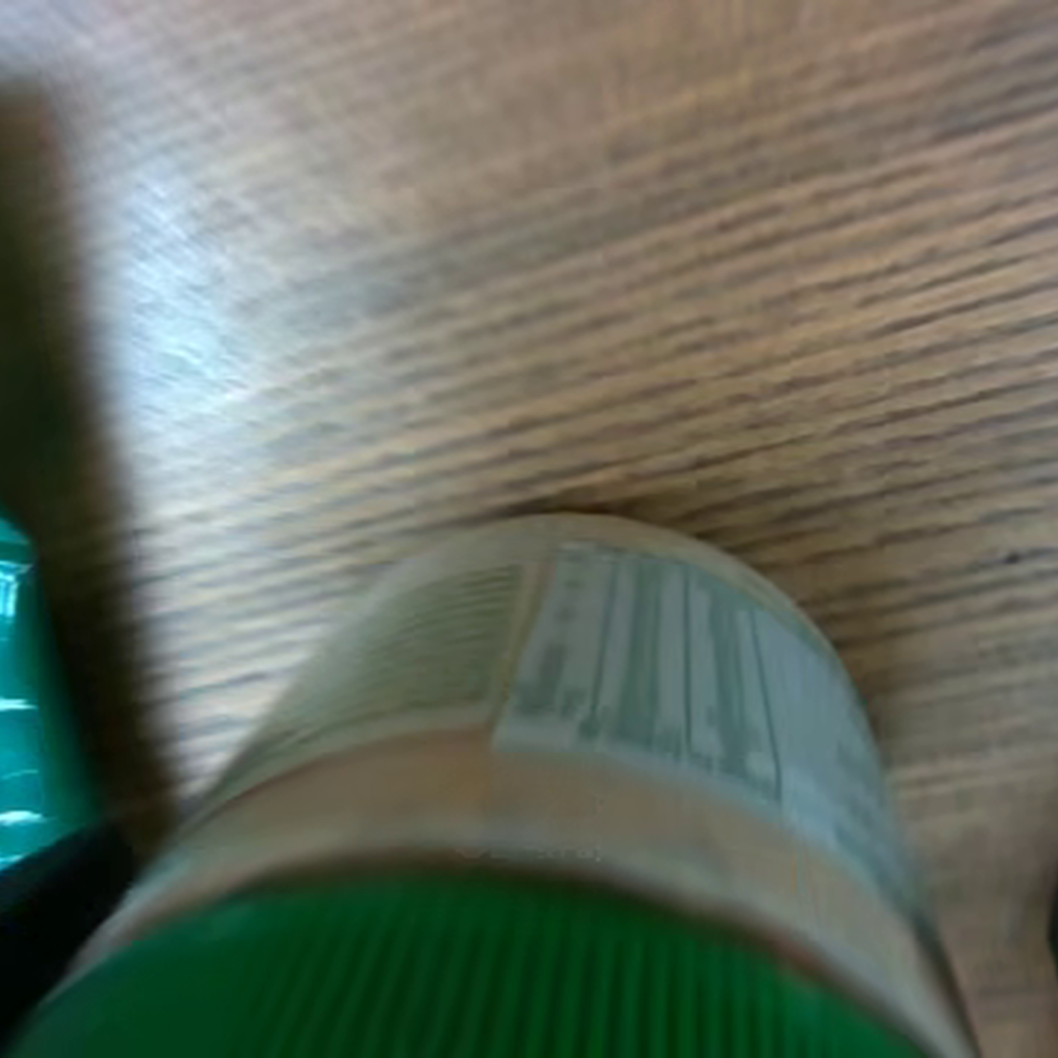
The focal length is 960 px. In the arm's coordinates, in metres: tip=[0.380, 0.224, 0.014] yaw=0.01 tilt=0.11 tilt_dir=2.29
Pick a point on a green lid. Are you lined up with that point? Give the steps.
Green lid: at (398, 965)
Where the gripper would land: (608, 734)
Error right in the image ≈ -0.008 m
Error up in the image ≈ 0.025 m, ignoring height (the point only appears below the landing spot because of the viewpoint)
Image right, in the arm's axes = (cos(yaw), sin(yaw)) = (cos(0.01), sin(0.01)) = (1.000, 0.010)
Image up, in the arm's axes = (-sin(yaw), cos(yaw)) = (-0.010, 1.000)
Move = error right × image right + error up × image up = -0.008 × (1.000, 0.010) + 0.025 × (-0.010, 1.000) = (-0.008, 0.025) m
New position = tip + move = (0.380, 0.224) + (-0.008, 0.025) = (0.372, 0.249) m
Length of the move = √((-0.008)² + 0.025²) = 0.026 m
Lined up (within 0.02 m)? 0.026 ≥ 0.02, so no
